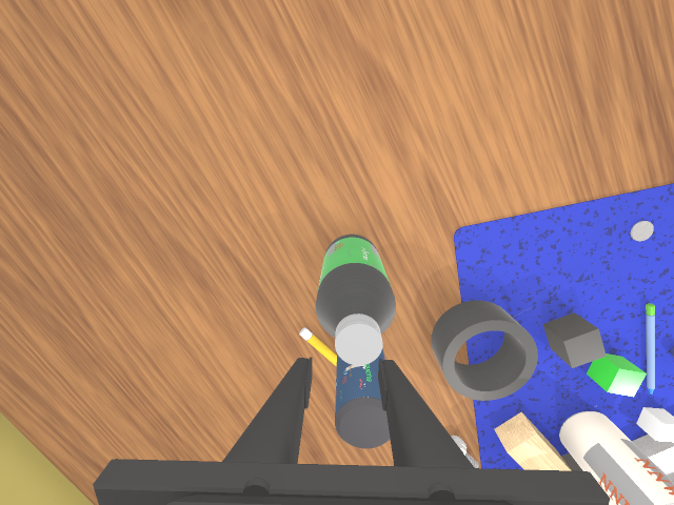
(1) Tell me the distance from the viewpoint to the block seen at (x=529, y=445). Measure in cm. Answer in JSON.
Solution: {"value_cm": 38.5}
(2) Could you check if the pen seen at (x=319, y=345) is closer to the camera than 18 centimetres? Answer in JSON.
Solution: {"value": false}
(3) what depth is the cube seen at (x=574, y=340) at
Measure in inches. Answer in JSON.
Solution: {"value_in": 13.4}
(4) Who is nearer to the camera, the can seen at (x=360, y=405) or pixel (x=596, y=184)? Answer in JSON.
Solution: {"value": "can seen at (x=360, y=405)"}
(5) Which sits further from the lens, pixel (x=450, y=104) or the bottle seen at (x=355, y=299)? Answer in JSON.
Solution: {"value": "pixel (x=450, y=104)"}
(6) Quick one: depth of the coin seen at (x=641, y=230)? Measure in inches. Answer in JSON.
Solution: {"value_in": 13.5}
